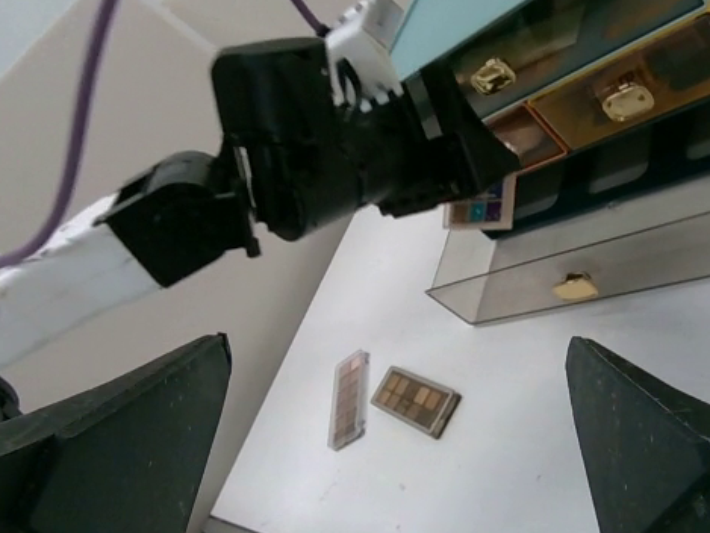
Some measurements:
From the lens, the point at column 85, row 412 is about 0.098 meters away.
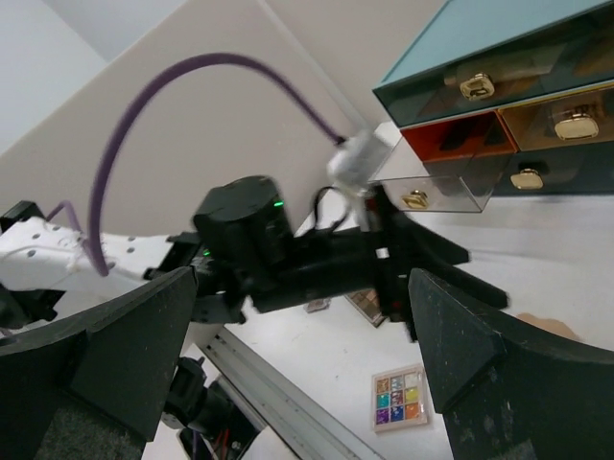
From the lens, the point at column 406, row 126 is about 0.569 meters away.
